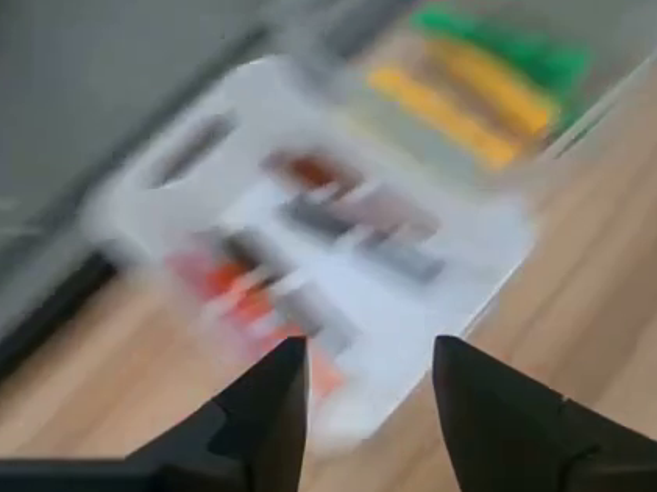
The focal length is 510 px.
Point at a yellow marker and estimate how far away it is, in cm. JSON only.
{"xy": [528, 106], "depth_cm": 32.5}
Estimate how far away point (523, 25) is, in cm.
33.8
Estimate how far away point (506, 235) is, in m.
0.223
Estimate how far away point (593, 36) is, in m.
0.324
